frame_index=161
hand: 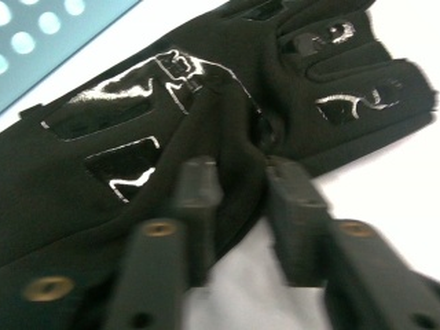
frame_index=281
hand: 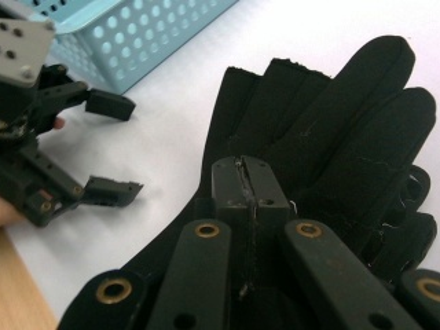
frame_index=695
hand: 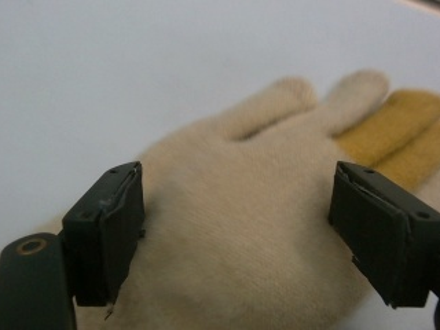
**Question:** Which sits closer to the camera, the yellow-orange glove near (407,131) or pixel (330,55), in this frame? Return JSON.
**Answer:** {"value": "yellow-orange glove near (407,131)"}

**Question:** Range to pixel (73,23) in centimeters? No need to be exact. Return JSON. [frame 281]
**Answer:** {"value_cm": 38}

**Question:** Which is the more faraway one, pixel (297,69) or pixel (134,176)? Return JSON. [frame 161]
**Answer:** {"value": "pixel (297,69)"}

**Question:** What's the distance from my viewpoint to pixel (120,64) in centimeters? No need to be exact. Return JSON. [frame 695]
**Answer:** {"value_cm": 16}

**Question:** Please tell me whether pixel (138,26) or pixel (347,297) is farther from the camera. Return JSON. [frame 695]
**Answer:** {"value": "pixel (138,26)"}

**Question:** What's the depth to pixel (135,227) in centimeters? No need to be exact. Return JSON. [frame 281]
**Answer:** {"value_cm": 22}

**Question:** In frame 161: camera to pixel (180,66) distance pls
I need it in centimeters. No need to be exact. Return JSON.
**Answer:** {"value_cm": 12}

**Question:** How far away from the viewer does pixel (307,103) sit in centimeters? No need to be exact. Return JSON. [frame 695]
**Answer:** {"value_cm": 16}

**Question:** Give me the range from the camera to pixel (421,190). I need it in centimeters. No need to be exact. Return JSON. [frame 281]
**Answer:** {"value_cm": 19}

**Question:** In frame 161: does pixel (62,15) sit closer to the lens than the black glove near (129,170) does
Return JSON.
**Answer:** {"value": false}

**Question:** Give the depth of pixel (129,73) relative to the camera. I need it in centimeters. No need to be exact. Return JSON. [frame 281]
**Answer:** {"value_cm": 29}

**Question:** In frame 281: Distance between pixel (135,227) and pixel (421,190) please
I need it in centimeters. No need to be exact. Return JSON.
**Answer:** {"value_cm": 20}

